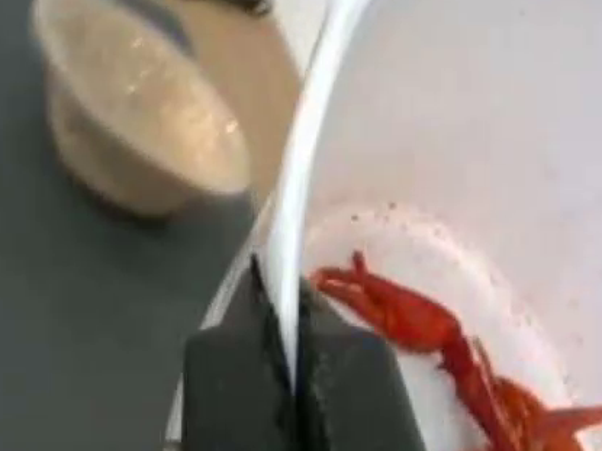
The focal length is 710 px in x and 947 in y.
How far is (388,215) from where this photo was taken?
0.718 ft

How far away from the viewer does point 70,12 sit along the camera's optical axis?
0.54 meters

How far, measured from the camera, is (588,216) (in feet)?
0.75

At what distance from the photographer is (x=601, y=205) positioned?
0.23 meters

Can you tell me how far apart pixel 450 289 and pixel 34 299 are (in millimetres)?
311

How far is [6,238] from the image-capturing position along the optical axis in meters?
0.45

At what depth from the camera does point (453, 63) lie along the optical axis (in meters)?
0.20

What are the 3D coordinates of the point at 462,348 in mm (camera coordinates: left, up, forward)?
(-48, -28, 219)

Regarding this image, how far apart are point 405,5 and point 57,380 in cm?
32.4

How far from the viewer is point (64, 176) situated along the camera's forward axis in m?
0.52

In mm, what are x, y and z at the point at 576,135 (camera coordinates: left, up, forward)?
(-80, 19, 220)

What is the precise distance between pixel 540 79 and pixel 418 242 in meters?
0.05

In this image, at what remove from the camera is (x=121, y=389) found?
459mm

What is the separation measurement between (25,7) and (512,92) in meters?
0.49

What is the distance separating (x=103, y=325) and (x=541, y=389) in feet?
1.06

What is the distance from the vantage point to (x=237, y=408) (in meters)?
0.10

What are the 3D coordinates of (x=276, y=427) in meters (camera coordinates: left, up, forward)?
(0.004, -0.022, 0.102)
